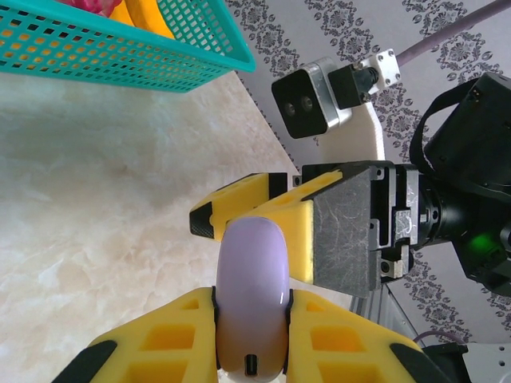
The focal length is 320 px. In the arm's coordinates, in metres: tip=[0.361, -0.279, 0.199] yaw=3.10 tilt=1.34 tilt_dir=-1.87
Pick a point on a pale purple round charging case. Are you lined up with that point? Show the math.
Pale purple round charging case: pixel (251, 279)
Where the gripper would land if it went straight down: below the image
Error right in the image: about -0.014 m
Error up in the image: about 0.000 m
Image right, in the arm's axes = (cos(yaw), sin(yaw)) = (cos(3.10), sin(3.10)) = (-0.999, 0.042)
Image up, in the arm's axes = (-sin(yaw), cos(yaw)) = (-0.042, -0.999)
Move = error right * image right + error up * image up = -0.014 * (-0.999, 0.042) + 0.000 * (-0.042, -0.999) = (0.014, -0.001) m
New position = tip + move = (0.361, -0.279) + (0.014, -0.001) = (0.375, -0.280) m
Distance to move = sqrt(0.014^2 + (-0.001)^2) = 0.014 m
Lined up (within 0.02 m)? 0.014 < 0.02, so yes
